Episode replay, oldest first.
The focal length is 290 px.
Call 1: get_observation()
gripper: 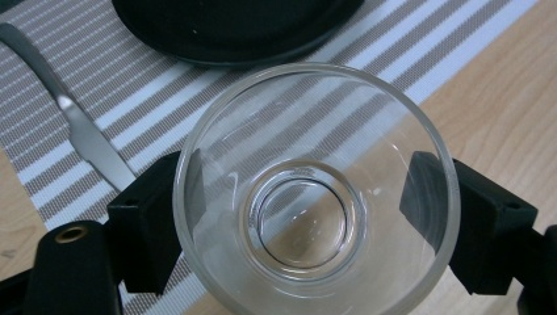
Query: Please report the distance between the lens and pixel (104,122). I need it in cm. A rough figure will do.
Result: 21
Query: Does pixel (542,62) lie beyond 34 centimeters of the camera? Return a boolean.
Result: False
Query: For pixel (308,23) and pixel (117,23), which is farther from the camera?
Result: pixel (117,23)
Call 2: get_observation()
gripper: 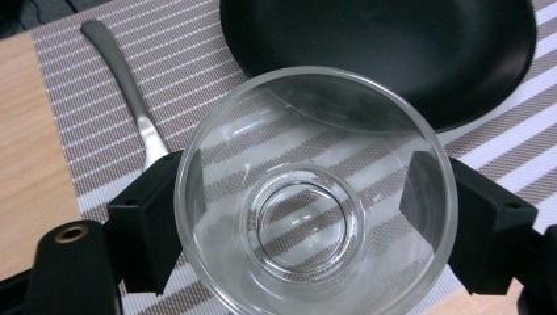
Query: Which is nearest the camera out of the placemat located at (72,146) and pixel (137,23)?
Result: placemat located at (72,146)
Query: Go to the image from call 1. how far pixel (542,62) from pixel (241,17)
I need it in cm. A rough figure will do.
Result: 23
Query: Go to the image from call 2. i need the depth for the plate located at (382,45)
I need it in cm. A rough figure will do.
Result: 20
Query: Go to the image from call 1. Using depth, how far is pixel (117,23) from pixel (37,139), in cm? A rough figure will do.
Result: 11
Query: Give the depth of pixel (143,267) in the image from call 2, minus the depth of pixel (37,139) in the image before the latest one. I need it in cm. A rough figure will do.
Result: -14
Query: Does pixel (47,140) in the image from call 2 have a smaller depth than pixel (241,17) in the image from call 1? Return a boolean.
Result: True
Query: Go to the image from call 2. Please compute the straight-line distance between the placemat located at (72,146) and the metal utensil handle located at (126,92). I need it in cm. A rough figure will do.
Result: 5
